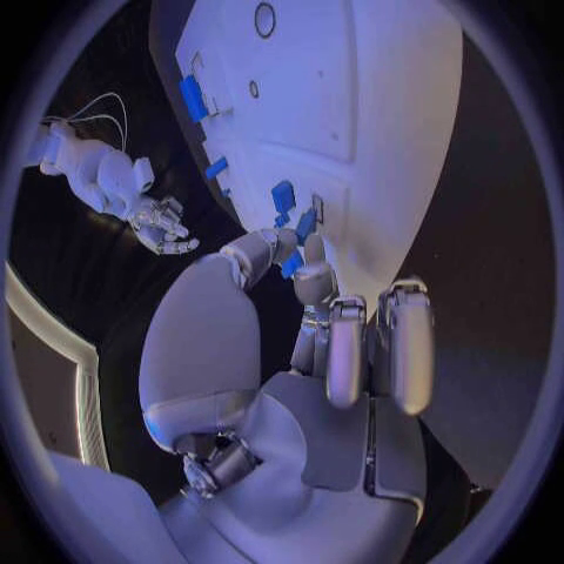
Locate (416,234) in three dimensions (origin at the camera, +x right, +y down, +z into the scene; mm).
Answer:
(80, -24, 76)

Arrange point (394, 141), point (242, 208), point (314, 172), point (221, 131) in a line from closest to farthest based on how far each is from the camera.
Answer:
1. point (394, 141)
2. point (314, 172)
3. point (221, 131)
4. point (242, 208)

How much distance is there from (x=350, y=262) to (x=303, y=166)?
0.265ft

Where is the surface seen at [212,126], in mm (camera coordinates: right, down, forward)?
(-120, -209, 202)

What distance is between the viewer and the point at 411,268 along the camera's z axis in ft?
0.297

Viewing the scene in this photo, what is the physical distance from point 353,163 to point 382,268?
0.223 ft

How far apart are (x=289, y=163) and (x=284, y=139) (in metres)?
0.020

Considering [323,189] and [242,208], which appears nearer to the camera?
[323,189]

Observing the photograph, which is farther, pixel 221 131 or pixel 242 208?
pixel 242 208

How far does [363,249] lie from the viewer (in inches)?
4.75

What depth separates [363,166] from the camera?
0.267 feet

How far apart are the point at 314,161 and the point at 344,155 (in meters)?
0.029

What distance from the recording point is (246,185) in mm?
227

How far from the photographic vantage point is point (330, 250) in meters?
0.157

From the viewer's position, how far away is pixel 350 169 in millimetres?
90

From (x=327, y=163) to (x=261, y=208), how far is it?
0.493 feet

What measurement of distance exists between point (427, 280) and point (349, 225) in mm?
68

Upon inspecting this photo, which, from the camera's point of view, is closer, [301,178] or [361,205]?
[361,205]

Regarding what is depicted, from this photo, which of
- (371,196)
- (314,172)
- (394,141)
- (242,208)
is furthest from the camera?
(242,208)

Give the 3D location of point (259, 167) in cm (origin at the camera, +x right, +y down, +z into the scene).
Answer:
(-3.0, -11.0, 17.1)

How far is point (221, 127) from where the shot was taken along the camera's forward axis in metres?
0.182

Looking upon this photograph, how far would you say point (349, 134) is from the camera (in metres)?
0.073

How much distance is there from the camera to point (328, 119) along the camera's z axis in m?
0.076
